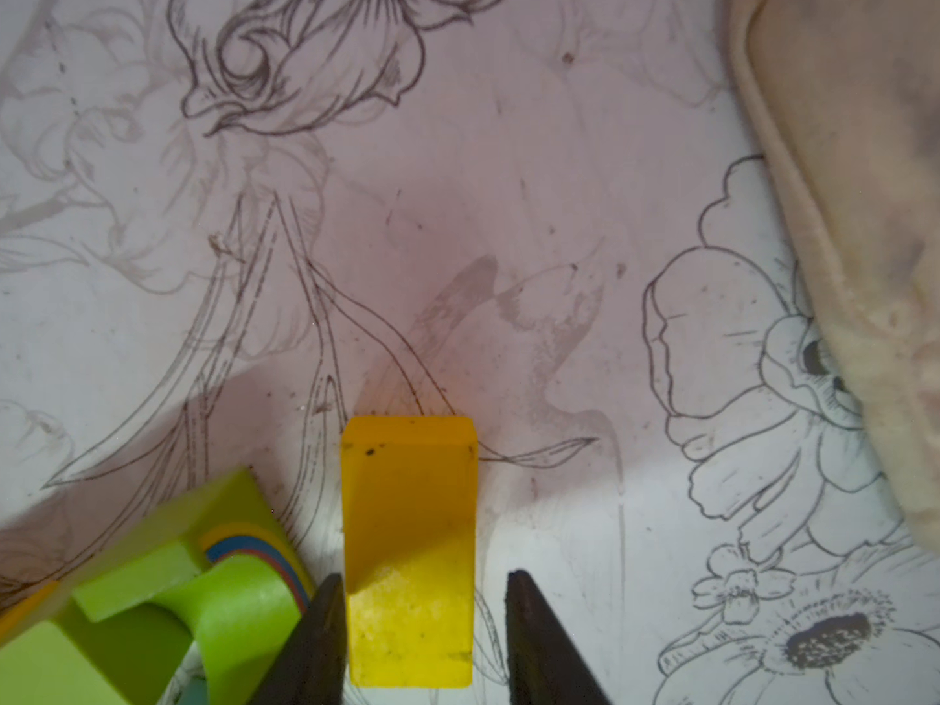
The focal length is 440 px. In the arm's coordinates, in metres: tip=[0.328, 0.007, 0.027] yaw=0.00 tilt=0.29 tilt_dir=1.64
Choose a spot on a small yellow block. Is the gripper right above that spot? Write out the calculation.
Small yellow block: at (407, 508)
Going straight down, the gripper lands at: (427, 598)
Offset right in the image ~ -0.004 m
Offset up in the image ~ 0.021 m
Image right, in the arm's axes = (cos(yaw), sin(yaw)) = (cos(0.00), sin(0.00)) = (1.000, 0.000)
Image up, in the arm's axes = (-sin(yaw), cos(yaw)) = (0.000, 1.000)
Move = offset right * image right + offset up * image up = -0.004 * (1.000, 0.000) + 0.021 * (0.000, 1.000) = (-0.004, 0.021) m
New position = tip + move = (0.328, 0.007) + (-0.004, 0.021) = (0.324, 0.028) m
Distance to move = sqrt((-0.004)**2 + 0.021**2) = 0.021 m
Lined up (within 0.02 m)? 0.021 >= 0.02, so no
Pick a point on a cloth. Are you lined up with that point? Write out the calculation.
Cloth: at (925, 238)
Going straight down, the gripper lands at: (427, 598)
Offset right in the image ~ 0.100 m
Offset up in the image ~ 0.072 m
Image right, in the arm's axes = (cos(yaw), sin(yaw)) = (cos(0.00), sin(0.00)) = (1.000, 0.000)
Image up, in the arm's axes = (-sin(yaw), cos(yaw)) = (0.000, 1.000)
Move = offset right * image right + offset up * image up = 0.100 * (1.000, 0.000) + 0.072 * (0.000, 1.000) = (0.100, 0.072) m
New position = tip + move = (0.328, 0.007) + (0.100, 0.072) = (0.428, 0.079) m
Distance to move = sqrt(0.100**2 + 0.072**2) = 0.123 m
Lined up (within 0.02 m)? 0.123 >= 0.02, so no
